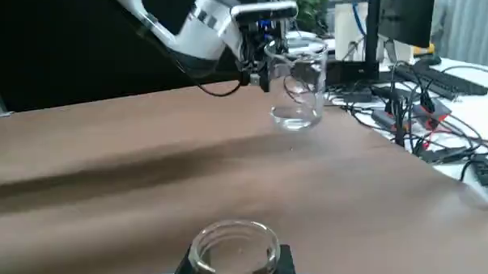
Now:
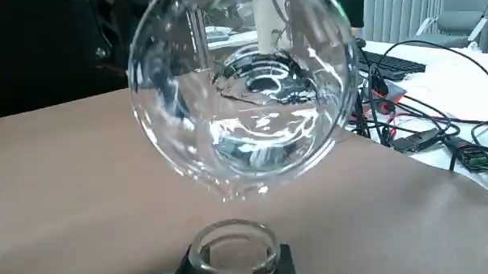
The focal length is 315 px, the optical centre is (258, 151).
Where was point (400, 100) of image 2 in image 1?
[445, 119]
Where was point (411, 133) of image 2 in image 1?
[442, 148]
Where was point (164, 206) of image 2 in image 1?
[228, 174]
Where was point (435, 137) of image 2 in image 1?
[462, 153]
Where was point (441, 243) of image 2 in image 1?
[424, 228]
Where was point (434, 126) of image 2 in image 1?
[466, 144]
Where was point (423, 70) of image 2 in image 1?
[484, 94]
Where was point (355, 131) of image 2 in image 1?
[393, 140]
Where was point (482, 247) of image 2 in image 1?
[455, 235]
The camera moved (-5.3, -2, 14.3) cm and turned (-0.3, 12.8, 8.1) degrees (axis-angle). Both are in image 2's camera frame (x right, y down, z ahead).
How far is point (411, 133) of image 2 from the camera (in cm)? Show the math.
Match in image 1: (442, 148)
Lens distortion: small
Corrected for the turn = (442, 148) rotated by (0.3, -12.8, -8.1) degrees = (355, 128)
Parallax in x = 355 - 411 = -56 px
Pixels from centre = 355 - 258 = 97 px
Depth = (focal length × move right - pixels from centre × move ahead) / parallax = (315 × (-5.3) - 97 × 14.3) / (-56) = (-1669.5 - 1387.1) / (-56) = -3056.6 / (-56) = 54.6 cm
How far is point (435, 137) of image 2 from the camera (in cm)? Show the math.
Match in image 1: (462, 153)
Lens distortion: small
Corrected for the turn = (462, 153) rotated by (0.3, -12.8, -8.1) degrees = (372, 130)
Parallax in x = 372 - 435 = -63 px
Pixels from centre = 372 - 258 = 114 px
Depth = (focal length × move right - pixels from centre × move ahead) / parallax = (315 × (-5.3) - 114 × 14.3) / (-63) = (-1669.5 - 1630.2) / (-63) = -3299.7 / (-63) = 52.4 cm
